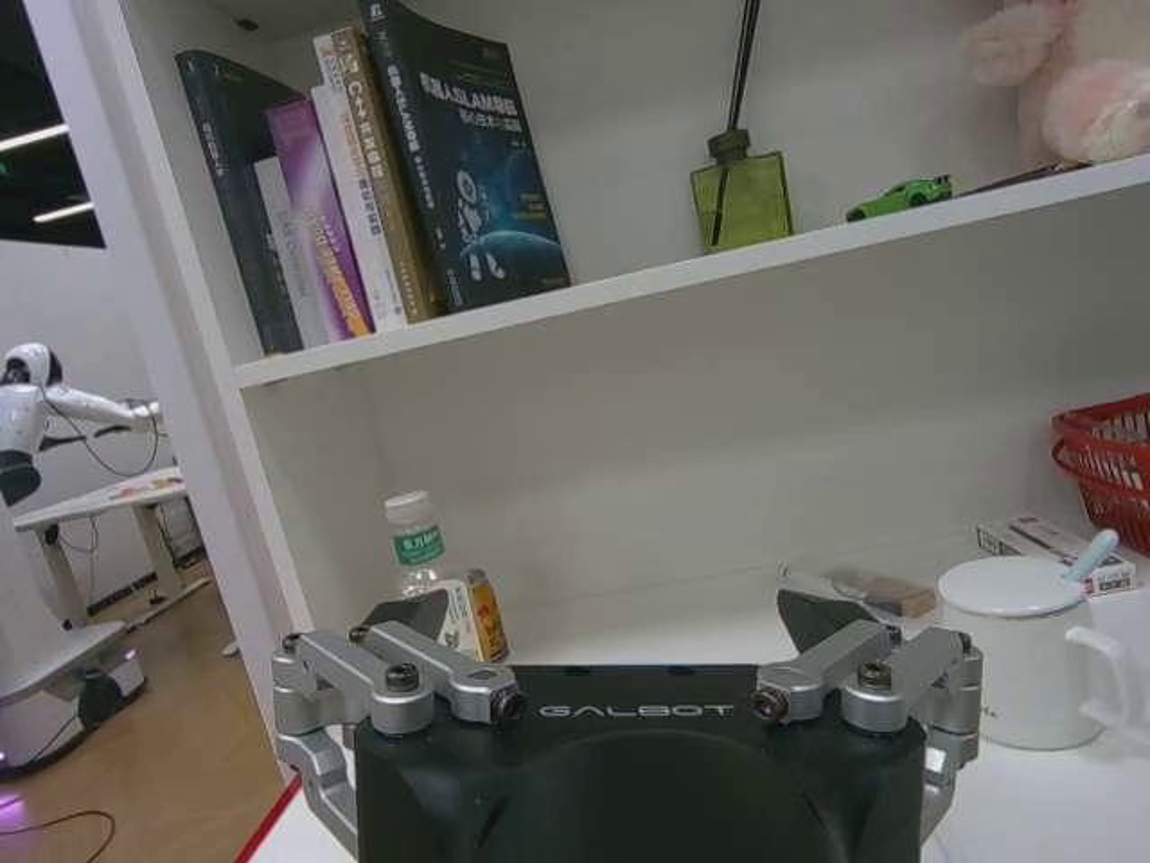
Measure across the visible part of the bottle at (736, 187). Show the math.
Physical size: about 8.6 cm
Edges: (693, 195), (784, 180)
Size in pixels = sqrt((784 - 693)^2 + (195 - 180)^2) = 92 px
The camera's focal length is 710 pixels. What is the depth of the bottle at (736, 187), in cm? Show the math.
Distance from the camera = focal length * physical size / size in pixels = 710 * 8.6 / 92 = 66.4 cm
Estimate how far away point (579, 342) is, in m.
0.759
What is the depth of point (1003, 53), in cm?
57.0
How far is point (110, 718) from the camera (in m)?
2.562
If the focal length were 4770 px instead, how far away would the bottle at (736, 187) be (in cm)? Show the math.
Distance from the camera = focal length * physical size / size in pixels = 4770 * 8.6 / 92 = 445.9 cm
